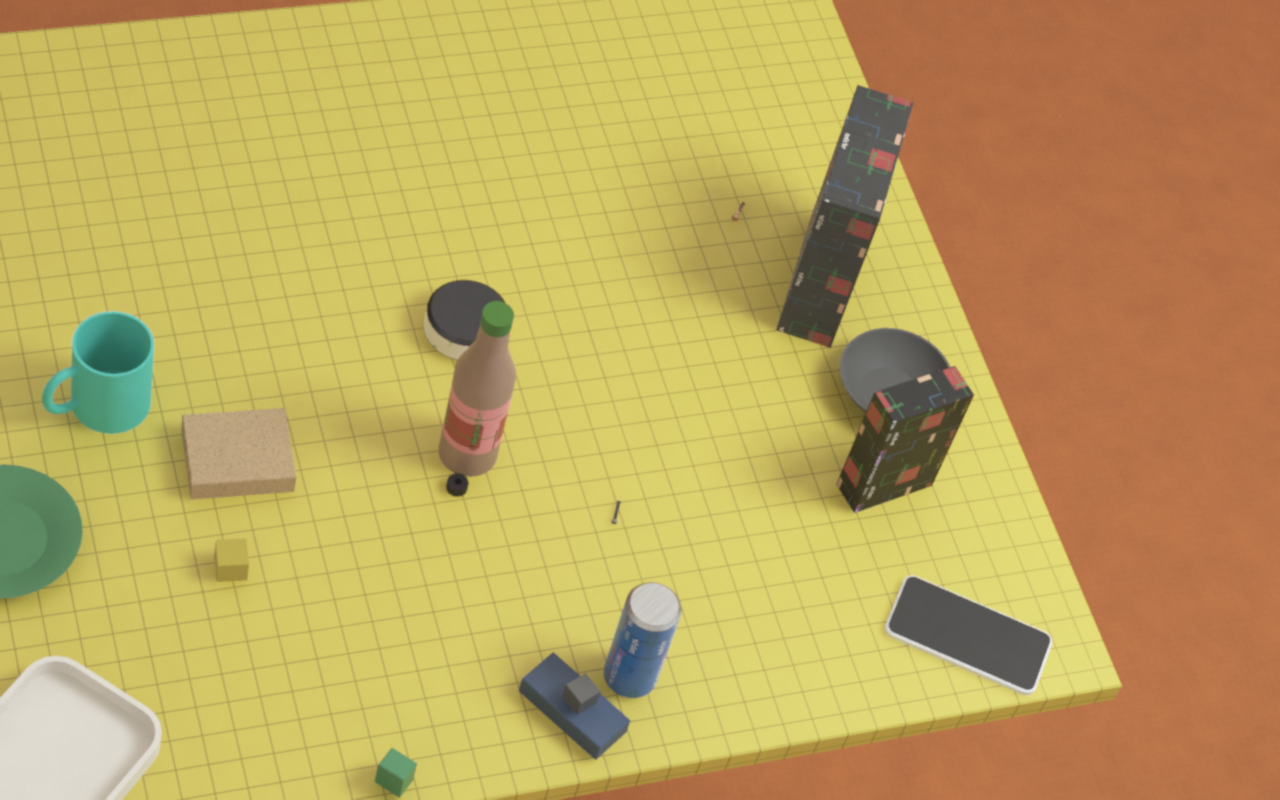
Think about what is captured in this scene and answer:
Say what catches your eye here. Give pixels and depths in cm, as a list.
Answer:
- phone [968,635]: 279.4 cm
- can [456,315]: 287.9 cm

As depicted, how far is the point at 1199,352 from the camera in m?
4.177

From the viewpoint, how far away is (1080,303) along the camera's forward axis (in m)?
4.192

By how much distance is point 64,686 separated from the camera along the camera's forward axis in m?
2.594

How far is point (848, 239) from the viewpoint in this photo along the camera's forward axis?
2844mm

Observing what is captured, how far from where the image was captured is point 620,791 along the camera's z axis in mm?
3584

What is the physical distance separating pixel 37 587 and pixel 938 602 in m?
0.879

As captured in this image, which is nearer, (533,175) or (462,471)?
(462,471)

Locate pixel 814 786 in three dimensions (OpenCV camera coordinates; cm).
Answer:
(22.5, 49.9, 363.7)

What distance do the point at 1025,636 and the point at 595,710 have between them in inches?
17.95

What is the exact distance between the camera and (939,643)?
2.782 m

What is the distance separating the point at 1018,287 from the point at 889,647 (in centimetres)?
150.2

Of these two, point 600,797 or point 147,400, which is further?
point 600,797

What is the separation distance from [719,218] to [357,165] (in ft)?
1.296

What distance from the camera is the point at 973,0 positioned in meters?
4.524

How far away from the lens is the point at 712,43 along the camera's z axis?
3.211 metres

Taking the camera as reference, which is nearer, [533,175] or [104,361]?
[104,361]

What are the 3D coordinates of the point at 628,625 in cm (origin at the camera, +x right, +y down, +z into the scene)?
(-1.1, 20.8, 260.2)
